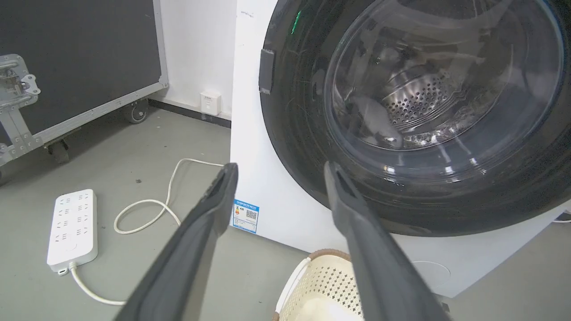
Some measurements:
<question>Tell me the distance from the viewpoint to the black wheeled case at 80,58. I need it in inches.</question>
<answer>26 inches</answer>
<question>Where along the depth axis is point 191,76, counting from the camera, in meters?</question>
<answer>1.03 meters</answer>
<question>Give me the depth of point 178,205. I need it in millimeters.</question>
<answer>675 millimeters</answer>
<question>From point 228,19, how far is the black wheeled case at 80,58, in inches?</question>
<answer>20 inches</answer>
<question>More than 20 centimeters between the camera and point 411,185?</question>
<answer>yep</answer>
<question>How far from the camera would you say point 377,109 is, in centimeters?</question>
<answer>37 centimeters</answer>
